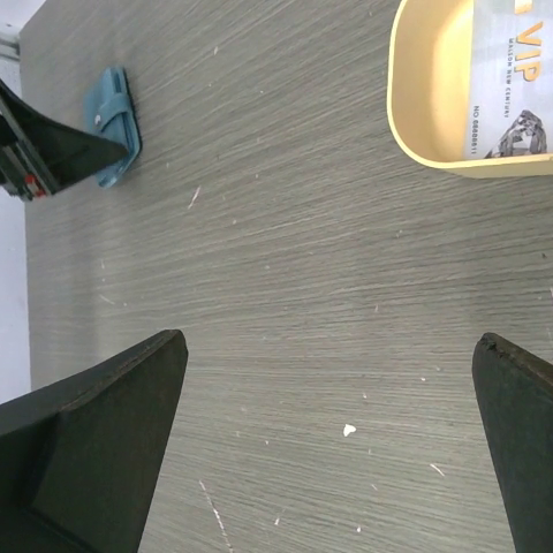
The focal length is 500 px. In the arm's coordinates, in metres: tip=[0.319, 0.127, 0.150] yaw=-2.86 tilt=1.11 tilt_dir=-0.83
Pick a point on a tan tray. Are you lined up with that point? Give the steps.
Tan tray: pixel (427, 52)
Going straight down, the gripper lands at: (508, 330)
Gap right in the picture ~ -0.030 m
Gap up in the picture ~ 0.147 m
Picture right, in the arm's axes = (cos(yaw), sin(yaw)) = (cos(-2.86), sin(-2.86)) = (-0.961, -0.278)
Picture up, in the arm's axes = (-sin(yaw), cos(yaw)) = (0.278, -0.961)
Move = gap right * picture right + gap up * picture up = -0.030 * (-0.961, -0.278) + 0.147 * (0.278, -0.961) = (0.070, -0.133) m
Goal = tip + move = (0.319, 0.127) + (0.070, -0.133) = (0.389, -0.006) m
Distance to move = sqrt(0.070**2 + (-0.133)**2) = 0.150 m
Lined up (within 0.02 m)? 0.150 >= 0.02, so no
